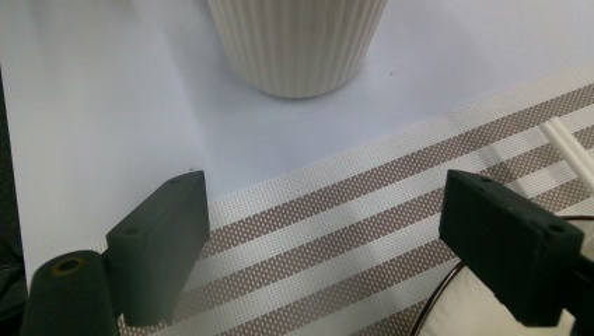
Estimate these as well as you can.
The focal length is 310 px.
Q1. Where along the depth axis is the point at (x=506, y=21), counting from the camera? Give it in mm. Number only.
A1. 196

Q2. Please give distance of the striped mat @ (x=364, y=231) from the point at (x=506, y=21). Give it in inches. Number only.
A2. 7

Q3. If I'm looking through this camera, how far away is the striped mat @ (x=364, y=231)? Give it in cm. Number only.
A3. 15

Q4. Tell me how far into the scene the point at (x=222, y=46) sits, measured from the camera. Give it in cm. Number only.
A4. 18

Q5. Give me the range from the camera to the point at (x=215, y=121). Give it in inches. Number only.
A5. 7

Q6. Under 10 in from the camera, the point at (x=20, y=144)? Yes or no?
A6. yes

